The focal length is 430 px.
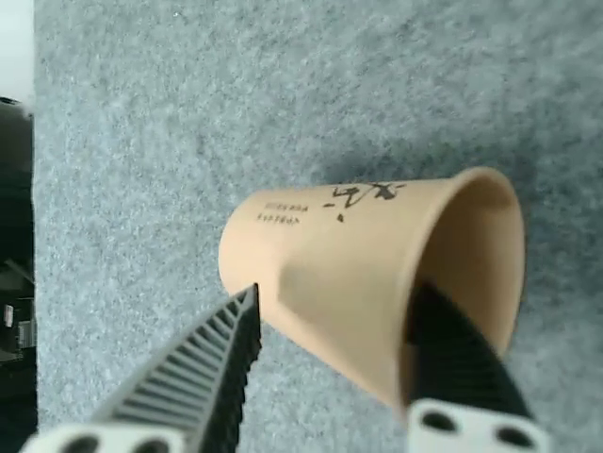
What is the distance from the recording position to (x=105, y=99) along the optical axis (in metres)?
0.250

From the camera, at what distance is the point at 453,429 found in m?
0.072

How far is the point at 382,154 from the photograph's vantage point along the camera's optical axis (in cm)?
16.6

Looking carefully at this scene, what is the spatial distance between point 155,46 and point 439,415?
8.91 inches

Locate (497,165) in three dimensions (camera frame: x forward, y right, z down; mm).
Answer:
(146, 69, -19)

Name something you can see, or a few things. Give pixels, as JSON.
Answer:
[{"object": "tan paper cup", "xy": [350, 274]}]

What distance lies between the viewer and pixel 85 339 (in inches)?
9.44

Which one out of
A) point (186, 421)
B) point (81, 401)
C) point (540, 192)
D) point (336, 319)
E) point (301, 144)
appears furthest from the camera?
point (81, 401)

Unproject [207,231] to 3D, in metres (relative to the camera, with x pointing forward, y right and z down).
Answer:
(0.205, -0.040, 0.005)

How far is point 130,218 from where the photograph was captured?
23.1 cm

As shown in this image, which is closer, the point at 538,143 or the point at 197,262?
the point at 538,143

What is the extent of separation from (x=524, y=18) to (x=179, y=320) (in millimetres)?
188

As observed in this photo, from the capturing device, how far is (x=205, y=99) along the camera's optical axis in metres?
0.213

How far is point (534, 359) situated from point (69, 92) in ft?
0.922

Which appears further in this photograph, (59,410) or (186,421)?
(59,410)

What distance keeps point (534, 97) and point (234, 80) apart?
0.128 metres

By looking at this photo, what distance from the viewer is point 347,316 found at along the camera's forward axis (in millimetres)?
106

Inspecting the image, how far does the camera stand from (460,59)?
0.509 ft
